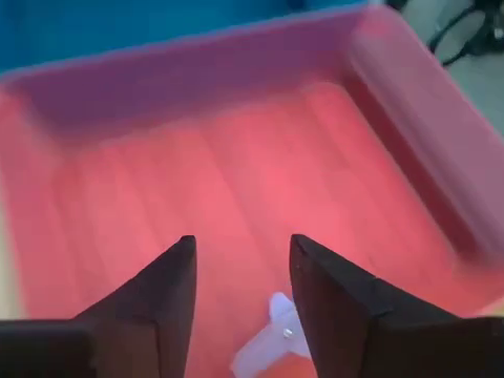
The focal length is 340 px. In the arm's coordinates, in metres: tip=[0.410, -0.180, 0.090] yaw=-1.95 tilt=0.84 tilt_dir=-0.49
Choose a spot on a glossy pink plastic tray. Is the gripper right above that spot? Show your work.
Glossy pink plastic tray: pixel (248, 135)
Where the gripper would land: (210, 300)
Error right in the picture ≈ 0.026 m
Error up in the picture ≈ 0.115 m
Picture right, in the arm's axes = (cos(yaw), sin(yaw)) = (cos(-1.95), sin(-1.95)) = (-0.370, -0.929)
Picture up, in the arm's axes = (-sin(yaw), cos(yaw)) = (0.929, -0.370)
Move = error right × picture right + error up × picture up = 0.026 × (-0.370, -0.929) + 0.115 × (0.929, -0.370) = (0.097, -0.067) m
Goal = tip + move = (0.410, -0.180) + (0.097, -0.067) = (0.507, -0.247) m
Length of the move = √(0.097² + (-0.067)²) = 0.118 m
Lined up (within 0.02 m)? 0.118 ≥ 0.02, so no
